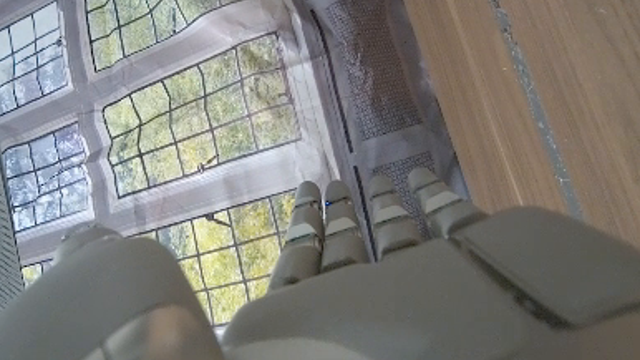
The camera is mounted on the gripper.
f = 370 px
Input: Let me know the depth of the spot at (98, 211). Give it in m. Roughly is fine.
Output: 0.62 m.
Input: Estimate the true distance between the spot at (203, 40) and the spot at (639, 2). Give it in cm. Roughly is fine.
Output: 52 cm.
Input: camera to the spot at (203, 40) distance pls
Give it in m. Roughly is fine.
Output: 0.58 m.
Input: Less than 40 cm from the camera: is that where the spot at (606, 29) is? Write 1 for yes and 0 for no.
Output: 1
